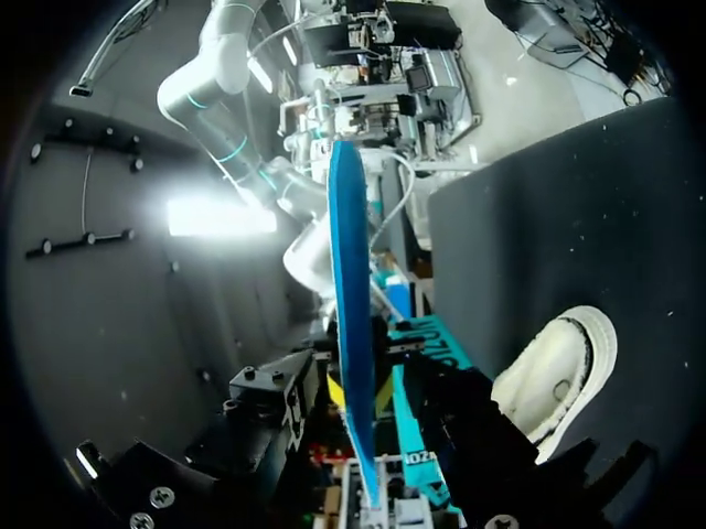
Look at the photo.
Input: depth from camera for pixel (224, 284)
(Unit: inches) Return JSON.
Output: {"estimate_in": 121.3}
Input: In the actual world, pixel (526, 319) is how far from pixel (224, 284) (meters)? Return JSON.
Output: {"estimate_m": 3.620}
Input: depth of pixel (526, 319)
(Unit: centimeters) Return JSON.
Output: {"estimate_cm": 23.5}
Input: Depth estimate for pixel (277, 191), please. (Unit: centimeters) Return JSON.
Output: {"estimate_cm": 53.7}
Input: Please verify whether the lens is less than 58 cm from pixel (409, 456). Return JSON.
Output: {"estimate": true}
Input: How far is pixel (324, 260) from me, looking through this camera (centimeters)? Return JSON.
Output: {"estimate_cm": 36.9}
